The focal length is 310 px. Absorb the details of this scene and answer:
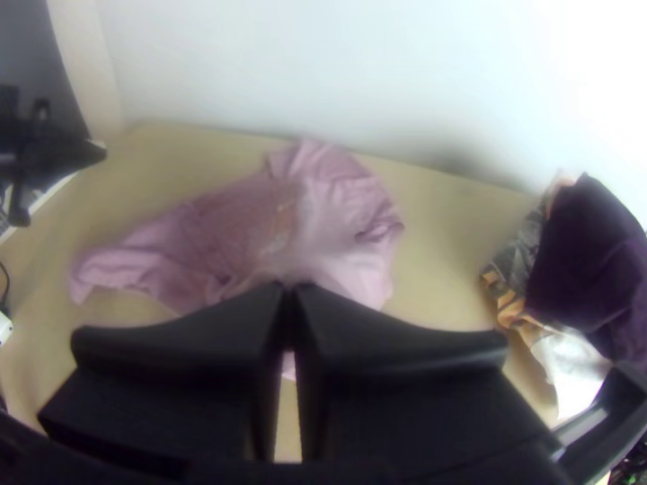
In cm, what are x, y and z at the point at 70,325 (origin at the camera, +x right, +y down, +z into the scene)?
(-37.3, 14.2, 33.8)

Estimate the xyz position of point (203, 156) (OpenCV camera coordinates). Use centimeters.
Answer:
(-26.2, -18.6, 62.3)

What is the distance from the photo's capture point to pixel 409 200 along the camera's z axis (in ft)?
1.642

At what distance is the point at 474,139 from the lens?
593 millimetres

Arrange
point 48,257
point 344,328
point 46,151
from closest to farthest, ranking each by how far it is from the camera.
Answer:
point 344,328 < point 46,151 < point 48,257

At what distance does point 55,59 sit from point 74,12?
0.413 metres

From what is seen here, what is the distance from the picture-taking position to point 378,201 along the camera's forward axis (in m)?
0.484

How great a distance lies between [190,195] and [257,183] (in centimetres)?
13.2

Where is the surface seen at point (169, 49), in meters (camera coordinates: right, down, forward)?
(-0.457, -0.574, 0.709)

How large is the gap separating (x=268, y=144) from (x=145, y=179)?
0.941 ft

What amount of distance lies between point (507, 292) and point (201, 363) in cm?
38.6

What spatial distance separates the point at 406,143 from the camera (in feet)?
2.206

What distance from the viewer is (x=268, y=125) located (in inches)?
30.97

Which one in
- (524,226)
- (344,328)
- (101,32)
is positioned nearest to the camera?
(344,328)

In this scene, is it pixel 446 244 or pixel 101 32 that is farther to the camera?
pixel 101 32

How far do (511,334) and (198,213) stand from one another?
490 mm

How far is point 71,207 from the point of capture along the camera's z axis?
53.0cm

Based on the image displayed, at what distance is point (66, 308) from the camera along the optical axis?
356mm

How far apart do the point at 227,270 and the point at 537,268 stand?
388 millimetres

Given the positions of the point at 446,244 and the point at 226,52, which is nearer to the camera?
the point at 446,244

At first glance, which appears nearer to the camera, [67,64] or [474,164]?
[474,164]

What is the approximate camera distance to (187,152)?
64.6cm

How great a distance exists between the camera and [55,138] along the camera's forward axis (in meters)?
0.201
